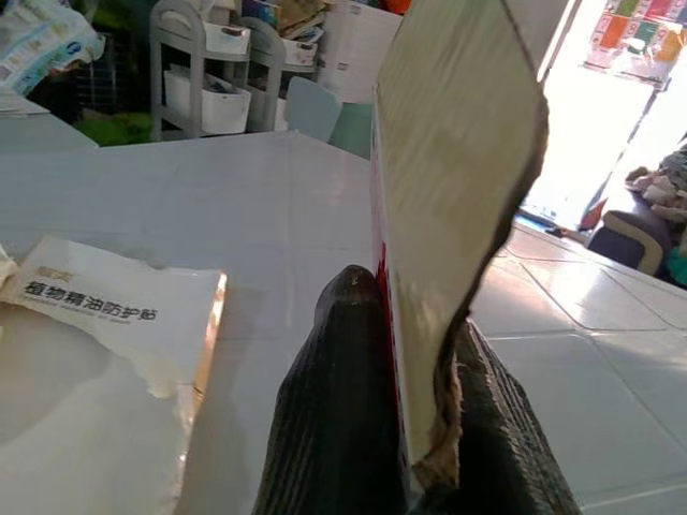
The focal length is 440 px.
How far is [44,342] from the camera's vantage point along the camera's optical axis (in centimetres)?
18.3

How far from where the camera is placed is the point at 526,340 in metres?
0.301

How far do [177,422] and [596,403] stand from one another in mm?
233

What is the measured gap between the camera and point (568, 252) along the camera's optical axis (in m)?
0.477

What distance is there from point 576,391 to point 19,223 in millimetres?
361

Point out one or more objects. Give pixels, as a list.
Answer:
- card scrap (455, 192)

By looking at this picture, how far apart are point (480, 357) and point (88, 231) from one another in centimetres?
29.0

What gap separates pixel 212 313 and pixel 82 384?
0.235 feet

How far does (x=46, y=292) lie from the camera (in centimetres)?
20.3

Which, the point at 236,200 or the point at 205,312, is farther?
the point at 236,200

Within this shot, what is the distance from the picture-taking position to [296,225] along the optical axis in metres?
0.369

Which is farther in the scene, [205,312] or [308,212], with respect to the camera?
[308,212]

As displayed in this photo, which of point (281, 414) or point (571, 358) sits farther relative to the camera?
point (571, 358)

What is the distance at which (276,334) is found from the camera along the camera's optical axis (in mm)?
241

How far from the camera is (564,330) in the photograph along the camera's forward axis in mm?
326

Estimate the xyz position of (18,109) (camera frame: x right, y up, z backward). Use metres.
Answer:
(-0.860, 0.371, -1.164)

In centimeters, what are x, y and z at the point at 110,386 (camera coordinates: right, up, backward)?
(-9.4, -5.5, -17.5)

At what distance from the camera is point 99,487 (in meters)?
0.140
